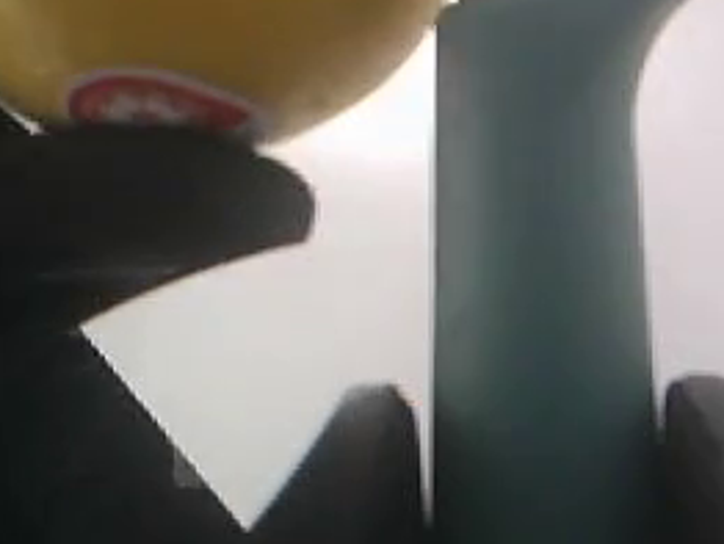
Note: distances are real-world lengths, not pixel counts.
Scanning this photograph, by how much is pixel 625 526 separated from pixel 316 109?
0.165 feet

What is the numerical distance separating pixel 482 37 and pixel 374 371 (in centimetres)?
44.7

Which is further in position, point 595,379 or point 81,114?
point 81,114

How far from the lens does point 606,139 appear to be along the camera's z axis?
107 millimetres

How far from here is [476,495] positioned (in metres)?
0.103

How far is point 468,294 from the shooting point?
0.106m

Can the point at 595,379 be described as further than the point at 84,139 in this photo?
No

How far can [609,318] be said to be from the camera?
104 mm

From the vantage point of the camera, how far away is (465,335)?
0.346 feet

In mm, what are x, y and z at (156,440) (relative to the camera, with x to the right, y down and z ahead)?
(-101, 82, 704)

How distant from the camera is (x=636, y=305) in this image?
107 mm

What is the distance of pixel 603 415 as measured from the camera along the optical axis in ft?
0.336

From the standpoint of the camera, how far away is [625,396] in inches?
4.08

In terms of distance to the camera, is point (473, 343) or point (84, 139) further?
point (84, 139)

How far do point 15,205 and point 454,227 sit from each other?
0.051m

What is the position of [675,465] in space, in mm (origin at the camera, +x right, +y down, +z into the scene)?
(23, 14, 99)

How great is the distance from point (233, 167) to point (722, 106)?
1.003 ft

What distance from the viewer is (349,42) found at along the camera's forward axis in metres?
0.122

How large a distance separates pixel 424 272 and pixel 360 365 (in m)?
0.053

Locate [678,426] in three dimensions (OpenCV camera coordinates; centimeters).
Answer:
(2.4, 1.2, 10.2)
